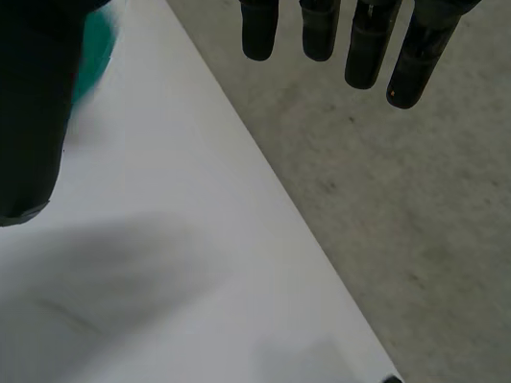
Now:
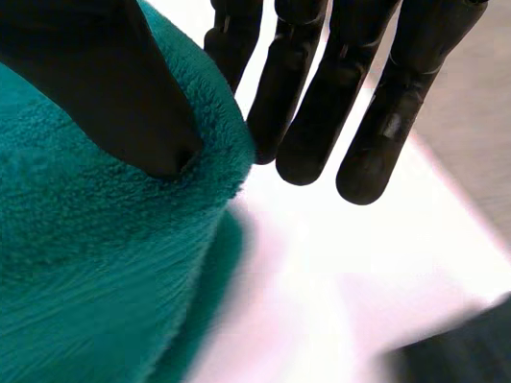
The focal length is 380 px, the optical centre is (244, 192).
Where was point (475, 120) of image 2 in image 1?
[359, 227]
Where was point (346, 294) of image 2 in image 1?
[259, 373]
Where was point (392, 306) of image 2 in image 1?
out of view
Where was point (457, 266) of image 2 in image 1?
[343, 352]
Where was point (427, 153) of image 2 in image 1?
[320, 249]
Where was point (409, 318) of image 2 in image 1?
out of view
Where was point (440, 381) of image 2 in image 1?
out of view
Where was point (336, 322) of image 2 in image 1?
out of view
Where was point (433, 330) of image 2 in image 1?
out of view
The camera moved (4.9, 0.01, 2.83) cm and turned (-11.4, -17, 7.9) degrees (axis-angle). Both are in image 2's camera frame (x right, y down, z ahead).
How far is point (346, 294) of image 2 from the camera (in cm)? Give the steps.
Match in image 1: (259, 373)
Lens distortion: small
Without the rotation = (259, 373) rotated by (11.4, 17, -7.9) degrees = (392, 284)
Disparity in x = 392 - 346 = 46 px
Pixels from centre = 392 - 244 = 148 px
Depth = (focal length · move right - pixels from centre · move ahead) / disparity = (380 · 4.9 - 148 · 2.83) / 46 = (1862 - 418.84) / 46 = 1443.16 / 46 = 31.4 cm
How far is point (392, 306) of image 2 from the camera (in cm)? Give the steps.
Match in image 1: out of view, so can't triangulate
Estimated depth ≈ 34.1 cm
